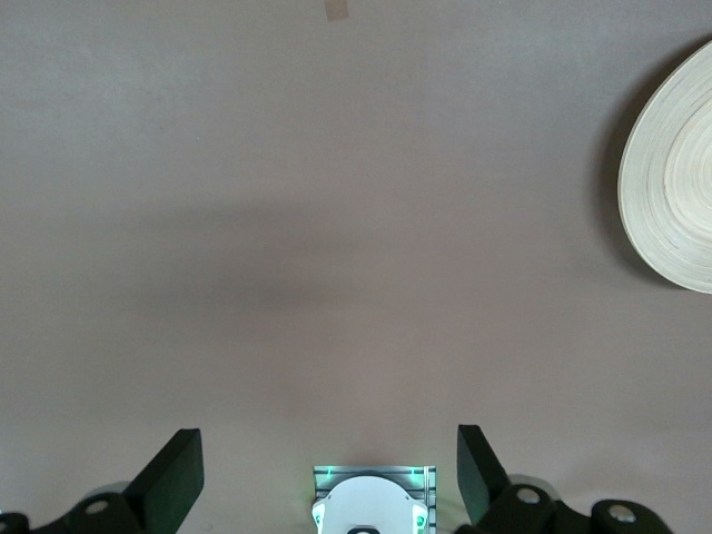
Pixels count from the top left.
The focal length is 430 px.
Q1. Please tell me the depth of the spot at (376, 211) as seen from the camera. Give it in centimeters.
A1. 53.6 cm

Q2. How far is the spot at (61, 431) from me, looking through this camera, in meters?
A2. 0.694 m

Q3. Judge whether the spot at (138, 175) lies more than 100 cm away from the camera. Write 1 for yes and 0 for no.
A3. 0

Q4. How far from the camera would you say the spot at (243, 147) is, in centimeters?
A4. 52.1 cm

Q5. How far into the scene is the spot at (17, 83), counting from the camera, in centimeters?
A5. 51.4 cm

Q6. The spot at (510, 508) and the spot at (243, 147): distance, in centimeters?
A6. 50.1 cm

